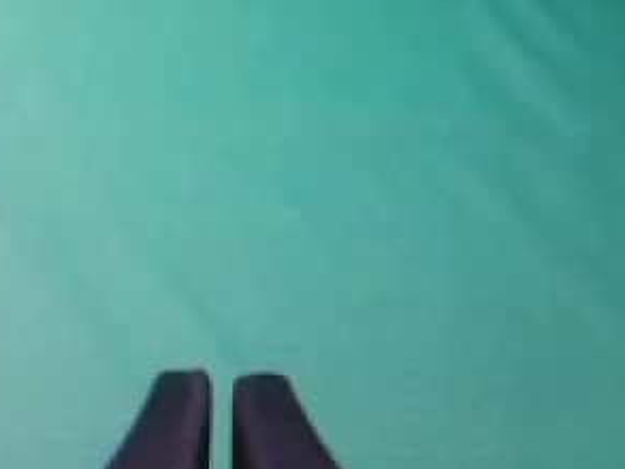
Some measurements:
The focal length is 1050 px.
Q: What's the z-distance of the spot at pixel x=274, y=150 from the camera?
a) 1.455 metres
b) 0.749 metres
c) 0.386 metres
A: c)
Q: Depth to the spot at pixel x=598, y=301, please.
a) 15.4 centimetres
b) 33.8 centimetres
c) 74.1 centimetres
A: b)
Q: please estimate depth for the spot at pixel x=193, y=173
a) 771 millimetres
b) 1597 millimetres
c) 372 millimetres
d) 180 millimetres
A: c)
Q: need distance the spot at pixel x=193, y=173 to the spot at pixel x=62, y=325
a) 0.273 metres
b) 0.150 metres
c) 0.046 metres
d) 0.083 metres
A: d)
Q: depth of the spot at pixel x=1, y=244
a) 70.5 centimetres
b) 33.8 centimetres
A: b)
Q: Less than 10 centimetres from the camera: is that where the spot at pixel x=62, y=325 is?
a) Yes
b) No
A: b)
